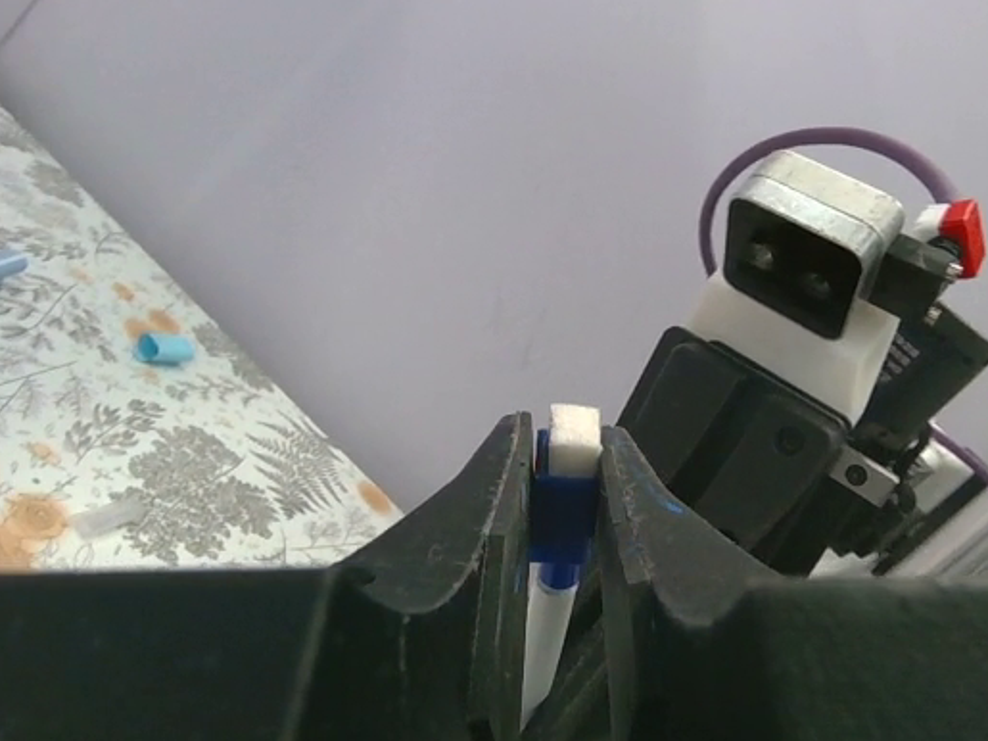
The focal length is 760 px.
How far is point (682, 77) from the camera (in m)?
0.71
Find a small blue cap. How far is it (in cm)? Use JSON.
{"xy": [158, 346], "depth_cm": 57.3}
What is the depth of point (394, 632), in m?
0.04
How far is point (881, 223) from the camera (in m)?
0.19
